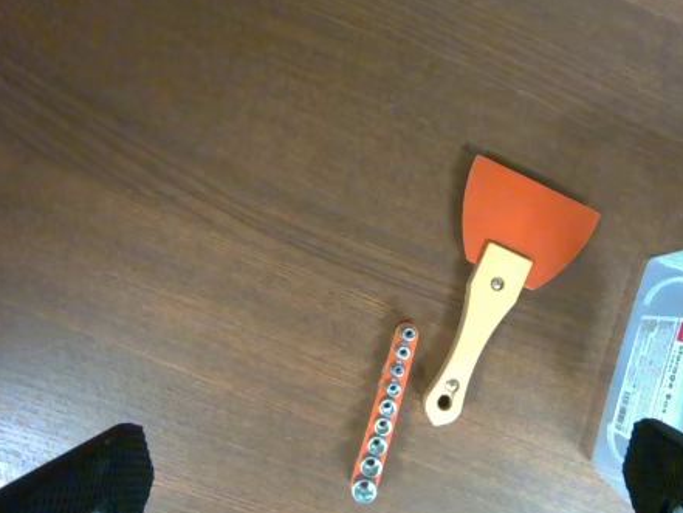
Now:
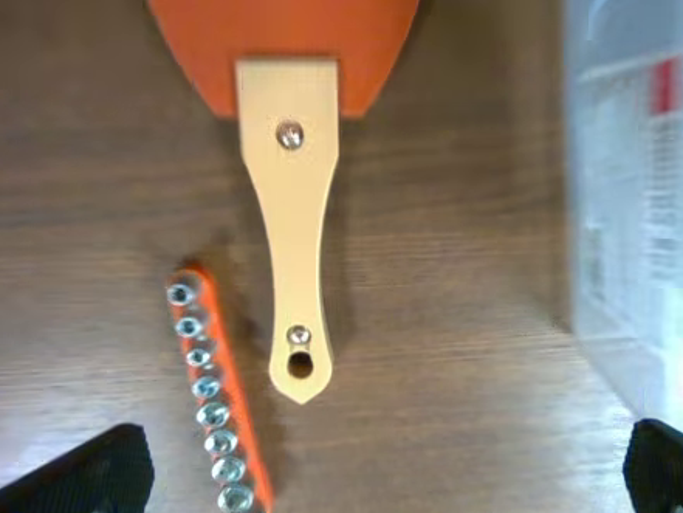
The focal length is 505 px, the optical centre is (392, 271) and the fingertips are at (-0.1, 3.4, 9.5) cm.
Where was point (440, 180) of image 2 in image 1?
[552, 338]
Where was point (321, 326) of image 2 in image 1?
[465, 386]
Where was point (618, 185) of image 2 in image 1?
[648, 371]
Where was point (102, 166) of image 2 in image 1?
[393, 255]
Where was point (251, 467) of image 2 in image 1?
[385, 453]
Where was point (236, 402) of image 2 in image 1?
[399, 408]
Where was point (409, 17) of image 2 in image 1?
[569, 259]
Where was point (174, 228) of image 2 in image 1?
[410, 301]
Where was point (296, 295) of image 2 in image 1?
[462, 363]
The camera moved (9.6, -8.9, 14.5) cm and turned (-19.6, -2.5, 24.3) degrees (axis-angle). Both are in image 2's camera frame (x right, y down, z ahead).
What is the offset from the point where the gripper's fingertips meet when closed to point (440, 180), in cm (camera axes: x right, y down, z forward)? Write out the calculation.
Match in image 1: (552, 338)
Lens distortion: small
With the camera's turn undone = (552, 338) rotated by (19.6, 2.5, -24.3) degrees = (559, 87)
Parallax in x = 559 − 440 = 119 px
Pixels from centre = 559 − 392 = 167 px
Depth = (focal length × move right − pixels from centre × move ahead) / parallax = (505 × 9.6 − 167 × 14.5) / 119 = (4848 − 2421.5) / 119 = 2426.5 / 119 = 20.4 cm
Right of the camera = (x − centre x) × depth / focal length = (440 − 392) × 20.4 / 505 = 1.9 cm
Down from the camera = (y − centre y) × depth / focal length = (180 − 271) × 20.4 / 505 = -3.7 cm
Offset = (right, down, depth) − fingertips = (1.9, -3.7, 20.4) − (-0.1, 3.4, 9.5) = (2.0, -7.1, 10.9) cm
Between the fingers? no
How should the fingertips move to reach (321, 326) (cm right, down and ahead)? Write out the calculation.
Match in image 1: (465, 386)
Lens distortion: small
With the camera's turn undone = (465, 386) rotated by (19.6, 2.5, -24.3) degrees = (491, 171)
Parallax in x = 491 − 321 = 170 px
Pixels from centre = 491 − 392 = 99 px
Depth = (focal length × move right − pixels from centre × move ahead) / parallax = (505 × 9.6 − 99 × 14.5) / 170 = (4848 − 1435.5) / 170 = 3412.5 / 170 = 20.1 cm
Right of the camera = (x − centre x) × depth / focal length = (321 − 392) × 20.1 / 505 = -2.8 cm
Down from the camera = (y − centre y) × depth / focal length = (326 − 271) × 20.1 / 505 = 2.2 cm
Offset = (right, down, depth) − fingertips = (-2.8, 2.2, 20.1) − (-0.1, 3.4, 9.5) = (-2.7, -1.2, 10.6) cm
Between the fingers? no
